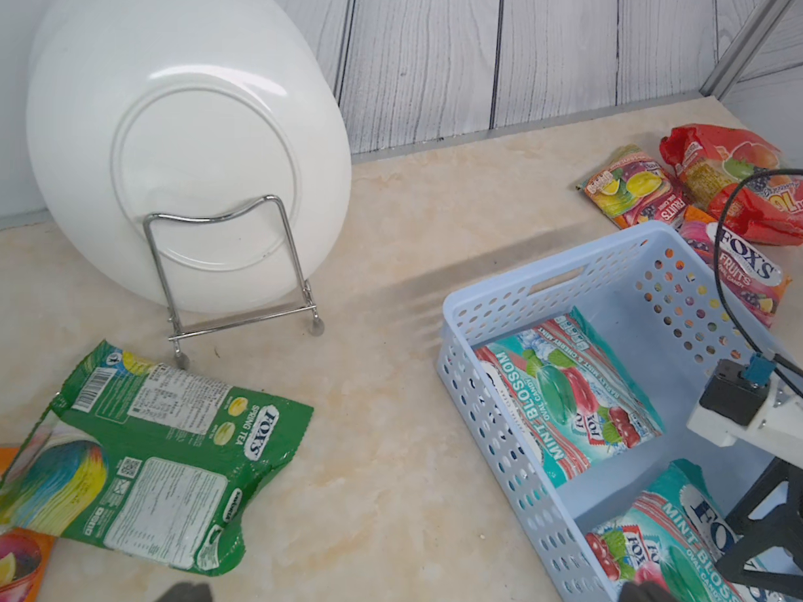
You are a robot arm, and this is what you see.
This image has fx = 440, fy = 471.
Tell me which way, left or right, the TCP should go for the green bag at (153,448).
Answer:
left
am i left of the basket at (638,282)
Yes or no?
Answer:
yes
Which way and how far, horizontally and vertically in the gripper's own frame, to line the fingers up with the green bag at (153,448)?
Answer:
17.3 cm left / 11.1 cm down
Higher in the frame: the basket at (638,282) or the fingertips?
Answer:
the basket at (638,282)
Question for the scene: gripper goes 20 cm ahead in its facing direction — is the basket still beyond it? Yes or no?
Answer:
yes
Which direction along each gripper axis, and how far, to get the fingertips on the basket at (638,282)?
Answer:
23.8 cm right / 6.0 cm down / 36.1 cm forward
